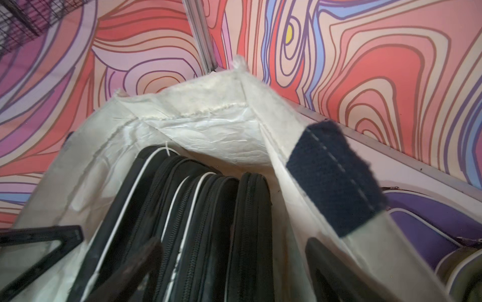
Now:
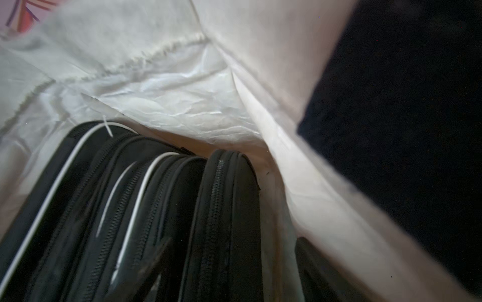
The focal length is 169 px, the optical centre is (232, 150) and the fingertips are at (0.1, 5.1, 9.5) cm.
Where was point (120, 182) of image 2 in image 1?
[178, 192]
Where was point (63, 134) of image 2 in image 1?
[132, 155]
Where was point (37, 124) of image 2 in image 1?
[116, 147]
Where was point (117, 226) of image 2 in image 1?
[179, 223]
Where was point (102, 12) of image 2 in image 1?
[193, 91]
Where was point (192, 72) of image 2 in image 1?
[234, 119]
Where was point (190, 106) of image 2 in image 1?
[225, 136]
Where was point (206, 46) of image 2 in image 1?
[247, 108]
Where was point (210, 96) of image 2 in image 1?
[242, 129]
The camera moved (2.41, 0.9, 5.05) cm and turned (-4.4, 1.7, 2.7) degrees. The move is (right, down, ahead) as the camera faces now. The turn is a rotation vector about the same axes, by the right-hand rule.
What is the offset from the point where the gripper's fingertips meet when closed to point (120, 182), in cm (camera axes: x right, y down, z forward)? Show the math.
Same point in image 1: (178, 192)
Lens distortion: small
With the camera's turn undone = (178, 192) rotated by (4.4, -1.7, -2.7) degrees = (175, 181)
Shift in x = 175 - 120 = 55 px
Pixels from centre = 175 - 232 = -57 px
Depth = (focal length × move right - pixels from centre × move ahead) / shift = (169 × 2.41 - (-57) × 5.05) / 55 = (407.29 - (-287.85)) / 55 = 695.14 / 55 = 12.6 cm
Right of the camera ≈ -8.3 cm
Down from the camera ≈ 2.2 cm
Offset = (right, down, depth) - fingertips = (-8.3, 2.2, 12.6) - (0.1, 5.1, 9.5) = (-8.4, -2.9, 3.1) cm
Is that point where the fingertips would close? no
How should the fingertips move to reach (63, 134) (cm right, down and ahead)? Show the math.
Same point in image 1: (132, 155)
Lens distortion: small
With the camera's turn undone = (132, 155) rotated by (4.4, -1.7, -2.7) degrees = (125, 147)
Shift in x = 125 - 63 = 62 px
Pixels from centre = 125 - 232 = -107 px
Depth = (focal length × move right - pixels from centre × move ahead) / shift = (169 × 2.41 - (-107) × 5.05) / 62 = (407.29 - (-540.35)) / 62 = 947.64 / 62 = 15.3 cm
Right of the camera = (x - centre x) × depth / focal length = (63 - 232) × 15.3 / 169 = -15.3 cm
Down from the camera = (y - centre y) × depth / focal length = (134 - 150) × 15.3 / 169 = -1.4 cm
Offset = (right, down, depth) - fingertips = (-15.3, -1.4, 15.3) - (0.1, 5.1, 9.5) = (-15.4, -6.5, 5.8) cm
Is that point where the fingertips would close? no
